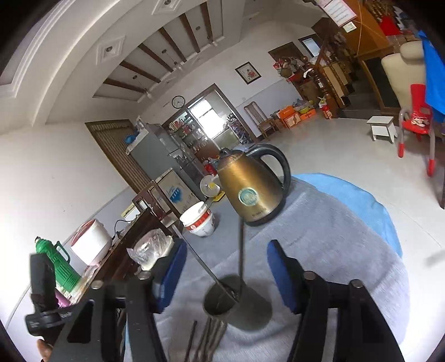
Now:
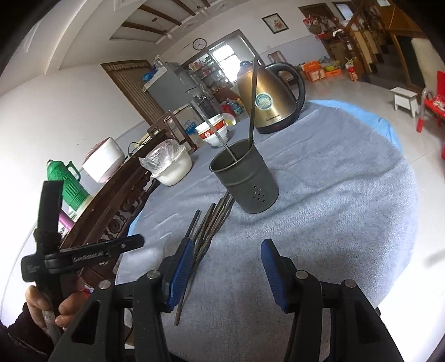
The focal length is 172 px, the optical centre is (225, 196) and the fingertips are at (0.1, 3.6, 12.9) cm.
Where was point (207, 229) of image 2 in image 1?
[208, 343]
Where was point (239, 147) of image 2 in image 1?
[229, 279]
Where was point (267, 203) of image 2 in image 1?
[262, 323]
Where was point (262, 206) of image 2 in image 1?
[257, 325]
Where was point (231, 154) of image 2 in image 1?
[223, 287]
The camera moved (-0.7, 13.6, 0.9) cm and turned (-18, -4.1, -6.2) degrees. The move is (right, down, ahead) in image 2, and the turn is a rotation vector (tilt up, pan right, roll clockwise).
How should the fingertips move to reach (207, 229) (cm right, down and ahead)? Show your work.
In image 1: (208, 343)
Lens distortion: too large to triangulate
Estimated depth ≈ 31.4 cm
Right of the camera = (x - centre x) * depth / focal length = (207 - 225) * 31.4 / 172 = -3.3 cm
Down from the camera = (y - centre y) * depth / focal length = (229 - 196) * 31.4 / 172 = 6.0 cm
Offset = (right, down, depth) - fingertips = (-3.3, 6.0, 31.4) - (0.1, 3.6, 12.9) = (-3.4, 2.4, 18.5) cm
If I closed now, would that point be between the fingertips? no
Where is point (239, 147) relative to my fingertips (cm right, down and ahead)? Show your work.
In image 1: (229, 279)
Lens distortion: too large to triangulate
Estimated depth ≈ 27.8 cm
Right of the camera ≈ 2.5 cm
Down from the camera ≈ -8.2 cm
Offset = (right, down, depth) - fingertips = (2.5, -8.2, 27.8) - (0.1, 3.6, 12.9) = (2.4, -11.8, 14.9) cm
If I closed now, would that point be between the fingertips? no
